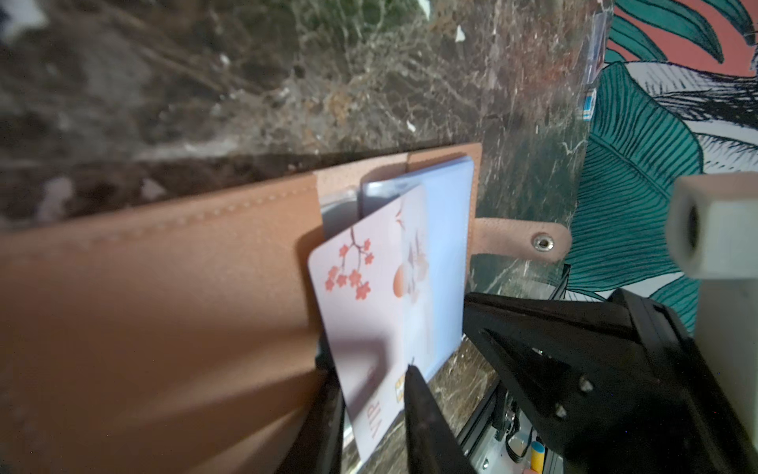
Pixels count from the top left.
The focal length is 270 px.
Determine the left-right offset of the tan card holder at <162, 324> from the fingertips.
4.0 cm left
